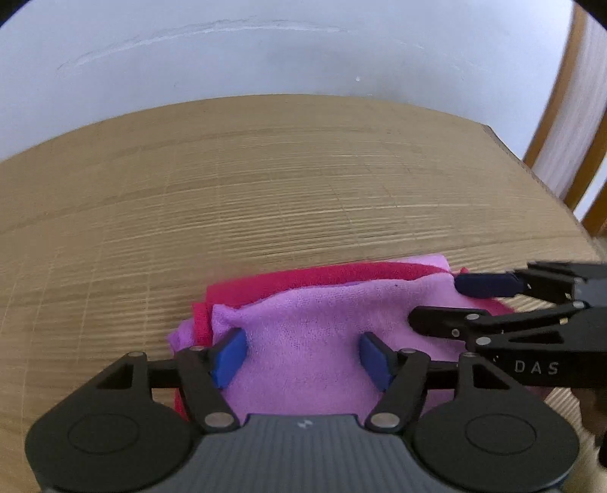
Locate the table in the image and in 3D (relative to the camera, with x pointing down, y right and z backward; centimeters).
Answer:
(266, 182), at (-9.5, -4.2, -31.8)

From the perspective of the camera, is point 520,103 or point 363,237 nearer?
point 363,237

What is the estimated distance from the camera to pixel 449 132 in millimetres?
504

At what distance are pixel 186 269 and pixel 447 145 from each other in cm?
49.1

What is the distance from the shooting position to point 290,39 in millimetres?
438

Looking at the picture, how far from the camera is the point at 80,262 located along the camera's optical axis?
0.749ft

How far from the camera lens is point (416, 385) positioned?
0.249 feet

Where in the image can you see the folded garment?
(315,341)

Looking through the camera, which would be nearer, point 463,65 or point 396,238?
point 396,238

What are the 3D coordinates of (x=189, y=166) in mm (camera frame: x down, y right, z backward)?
(-128, -146, -335)

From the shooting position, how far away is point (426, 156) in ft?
1.328

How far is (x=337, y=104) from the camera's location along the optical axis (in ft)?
1.692

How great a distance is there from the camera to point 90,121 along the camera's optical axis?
1.426ft

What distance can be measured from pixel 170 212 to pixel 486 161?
0.540 m

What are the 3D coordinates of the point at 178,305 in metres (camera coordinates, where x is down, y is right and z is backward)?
(0.033, -0.098, -0.211)

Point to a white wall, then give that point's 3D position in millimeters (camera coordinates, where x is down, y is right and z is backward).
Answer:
(303, 57), at (-429, 3, -474)

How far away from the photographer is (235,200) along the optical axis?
295 millimetres

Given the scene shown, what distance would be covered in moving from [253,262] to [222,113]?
1.184 ft

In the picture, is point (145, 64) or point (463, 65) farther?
point (463, 65)

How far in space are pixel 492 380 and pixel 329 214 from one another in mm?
240
